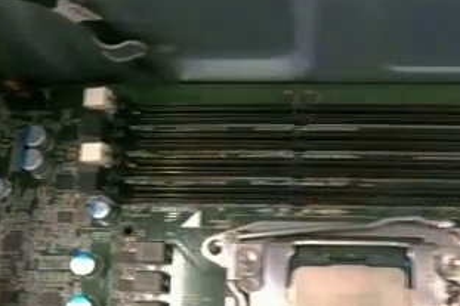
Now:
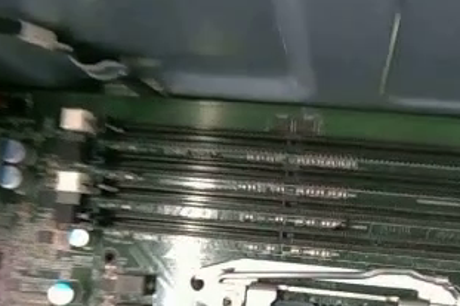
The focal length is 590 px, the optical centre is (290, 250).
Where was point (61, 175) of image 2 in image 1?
[83, 147]
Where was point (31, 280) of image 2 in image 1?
[51, 258]
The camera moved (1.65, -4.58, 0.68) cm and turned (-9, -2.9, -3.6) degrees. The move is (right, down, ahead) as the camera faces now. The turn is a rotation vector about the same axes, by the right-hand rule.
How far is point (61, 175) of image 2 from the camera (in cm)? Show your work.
Same point in image 1: (83, 147)
Lens distortion: small
Corrected for the turn = (83, 147) rotated by (9, 2.9, 3.6) degrees = (118, 38)
Shift in y = 38 − 175 = -137 px
Pixels from centre = 38 − 250 = -212 px
Depth = (focal length × move down − pixels from centre × move ahead) ÷ shift = (590 × (-4.58) − (-212) × 0.68) ÷ (-137) = (-2702.2 − (-144.16)) ÷ (-137) = -2558.04 ÷ (-137) = 18.7 cm
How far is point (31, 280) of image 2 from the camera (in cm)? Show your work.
Same point in image 1: (51, 258)
Lens distortion: small
Corrected for the turn = (51, 258) rotated by (9, 2.9, 3.6) degrees = (85, 151)
Shift in y = 151 − 280 = -129 px
Pixels from centre = 151 − 250 = -99 px
Depth = (focal length × move down − pixels from centre × move ahead) ÷ shift = (590 × (-4.58) − (-99) × 0.68) ÷ (-129) = (-2702.2 − (-67.32)) ÷ (-129) = -2634.88 ÷ (-129) = 20.4 cm
